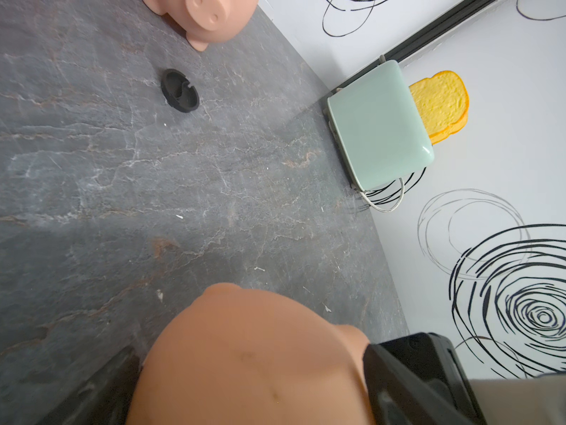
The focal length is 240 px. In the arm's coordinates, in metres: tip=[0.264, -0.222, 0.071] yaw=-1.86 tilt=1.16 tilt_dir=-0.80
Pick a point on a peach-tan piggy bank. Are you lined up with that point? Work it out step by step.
Peach-tan piggy bank: pixel (210, 20)
Where the gripper would land, going straight down: (249, 349)
Gap right in the image ≈ -0.019 m
Gap up in the image ≈ 0.229 m
Image right, in the arm's axes = (cos(yaw), sin(yaw)) = (cos(-1.86), sin(-1.86)) = (-0.285, -0.958)
Image up, in the arm's axes = (-sin(yaw), cos(yaw)) = (0.958, -0.285)
Move = gap right × image right + gap up × image up = -0.019 × (-0.285, -0.958) + 0.229 × (0.958, -0.285) = (0.225, -0.047) m
Goal = tip + move = (0.264, -0.222) + (0.225, -0.047) = (0.489, -0.269) m
Distance to move = √(0.225² + (-0.047)²) = 0.230 m
Lined up (within 0.02 m)? 0.230 ≥ 0.02, so no
